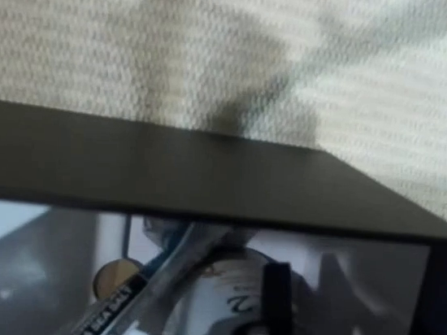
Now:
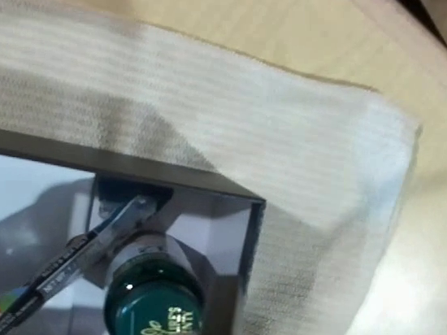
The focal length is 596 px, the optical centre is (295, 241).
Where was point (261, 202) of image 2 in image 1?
[408, 200]
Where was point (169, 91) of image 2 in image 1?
[245, 17]
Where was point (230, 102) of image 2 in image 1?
[344, 33]
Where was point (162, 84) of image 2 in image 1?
[234, 6]
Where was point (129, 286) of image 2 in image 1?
out of view
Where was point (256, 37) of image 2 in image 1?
out of view
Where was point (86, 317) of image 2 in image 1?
out of view
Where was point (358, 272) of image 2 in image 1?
out of view
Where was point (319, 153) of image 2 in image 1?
out of view
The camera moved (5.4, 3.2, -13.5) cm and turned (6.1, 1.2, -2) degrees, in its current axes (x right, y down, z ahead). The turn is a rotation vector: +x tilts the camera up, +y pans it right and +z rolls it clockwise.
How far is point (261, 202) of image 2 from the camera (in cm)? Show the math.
Match in image 1: (408, 200)
Lens distortion: small
Corrected for the turn = (408, 200) rotated by (-6.1, -1.2, 2) degrees = (395, 267)
Parallax in x = 395 - 261 = 134 px
Pixels from centre = 395 - 295 = 100 px
Depth = (focal length * move right - pixels from centre * move ahead) / parallax = (596 * 5.4 - 100 * (-13.5)) / 134 = (3218.4 - (-1350)) / 134 = 4568.4 / 134 = 34.1 cm
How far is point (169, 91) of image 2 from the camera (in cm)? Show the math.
Match in image 1: (245, 17)
Lens distortion: small
Corrected for the turn = (245, 17) rotated by (-6.1, -1.2, 2) degrees = (241, 85)
Parallax in x = 241 - 169 = 72 px
Pixels from centre = 241 - 295 = -54 px
Depth = (focal length * move right - pixels from centre * move ahead) / parallax = (596 * 5.4 - (-54) * (-13.5)) / 72 = (3218.4 - 729) / 72 = 2489.4 / 72 = 34.6 cm
